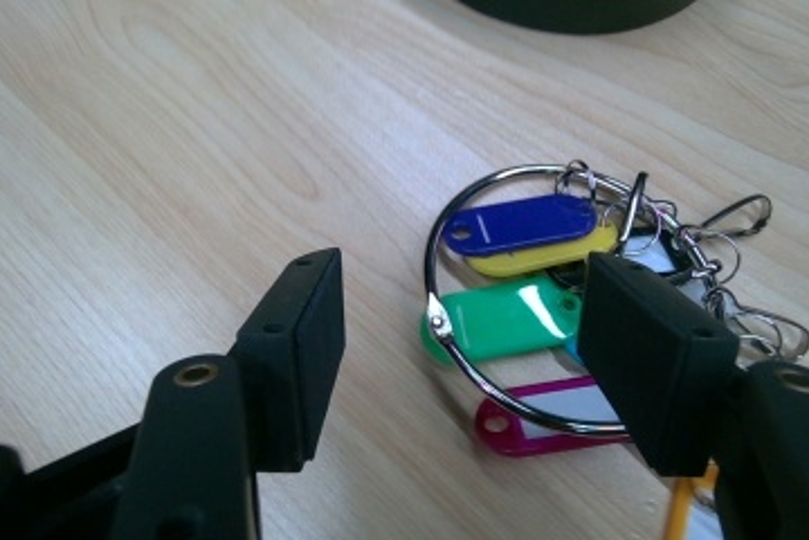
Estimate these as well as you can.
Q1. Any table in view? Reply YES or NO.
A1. YES

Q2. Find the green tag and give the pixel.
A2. (502, 316)

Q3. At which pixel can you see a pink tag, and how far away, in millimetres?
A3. (504, 437), 128 millimetres

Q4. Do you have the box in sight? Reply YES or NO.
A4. NO

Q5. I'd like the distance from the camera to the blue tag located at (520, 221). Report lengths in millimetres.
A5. ~150 millimetres

